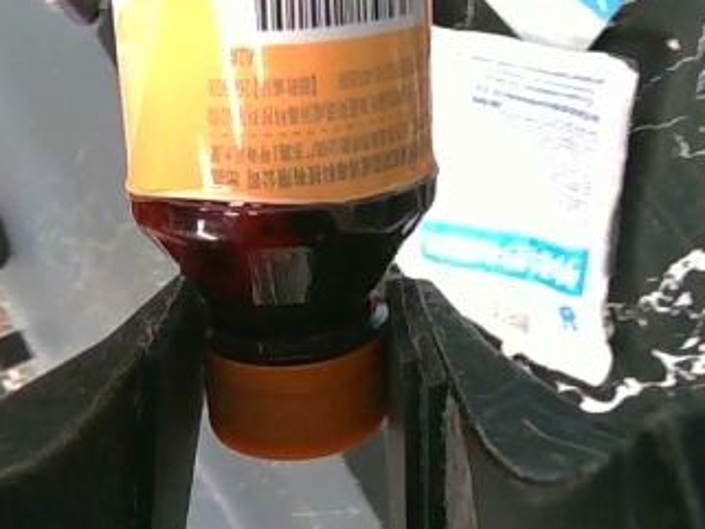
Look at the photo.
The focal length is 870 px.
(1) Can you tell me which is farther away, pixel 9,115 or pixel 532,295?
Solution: In terms of distance to the camera, between pixel 9,115 and pixel 532,295 the larger belongs to pixel 9,115.
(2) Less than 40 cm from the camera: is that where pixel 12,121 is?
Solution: no
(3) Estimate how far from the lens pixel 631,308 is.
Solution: Judging by eye, pixel 631,308 is 28 cm from the camera.
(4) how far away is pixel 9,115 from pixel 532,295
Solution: The actual distance between pixel 532,295 and pixel 9,115 is close to 47 cm.
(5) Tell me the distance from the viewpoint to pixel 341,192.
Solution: The camera is separated from pixel 341,192 by 11 cm.
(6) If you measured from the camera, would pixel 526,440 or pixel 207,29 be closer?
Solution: Looking at pixel 526,440 and pixel 207,29, what sits nearer the lens is pixel 526,440.
